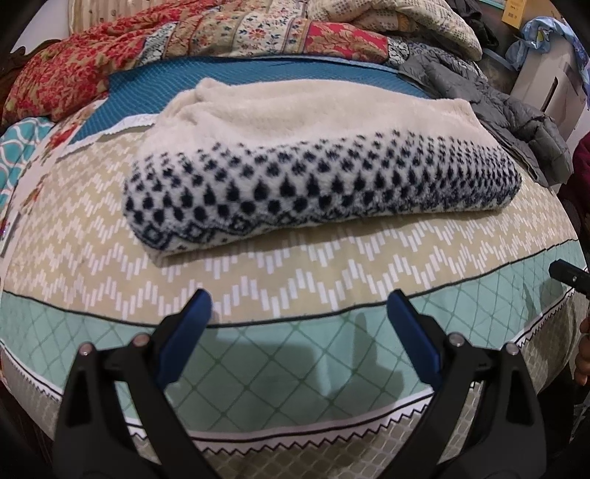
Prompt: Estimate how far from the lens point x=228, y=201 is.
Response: 13.7 centimeters

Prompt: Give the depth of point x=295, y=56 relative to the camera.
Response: 44.4 centimeters

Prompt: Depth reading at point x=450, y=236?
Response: 18.9 centimeters

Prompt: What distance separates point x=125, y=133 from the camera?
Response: 25.2 centimeters

